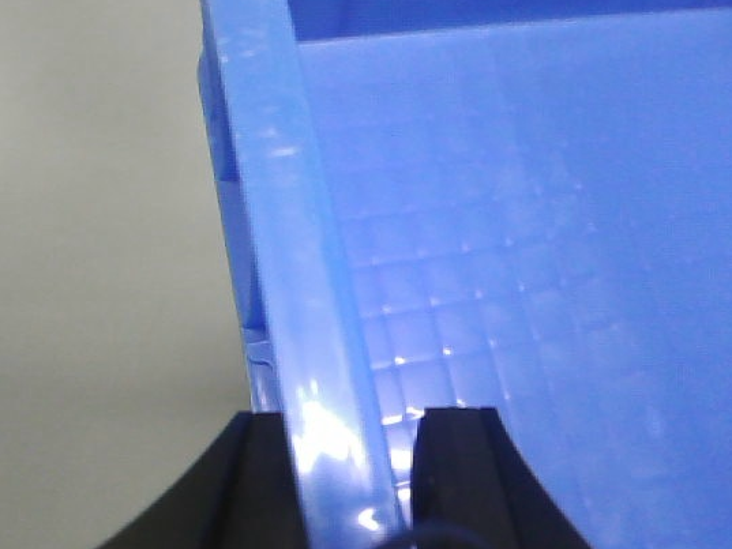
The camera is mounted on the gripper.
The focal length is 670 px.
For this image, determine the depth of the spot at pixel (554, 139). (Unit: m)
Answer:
0.32 meters
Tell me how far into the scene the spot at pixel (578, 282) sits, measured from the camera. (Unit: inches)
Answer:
12 inches
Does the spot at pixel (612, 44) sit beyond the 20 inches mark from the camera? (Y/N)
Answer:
N
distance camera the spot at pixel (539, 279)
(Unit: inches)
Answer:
11 inches
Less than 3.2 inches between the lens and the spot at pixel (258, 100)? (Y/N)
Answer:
N
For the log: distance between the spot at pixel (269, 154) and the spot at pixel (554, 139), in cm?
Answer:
24 centimeters
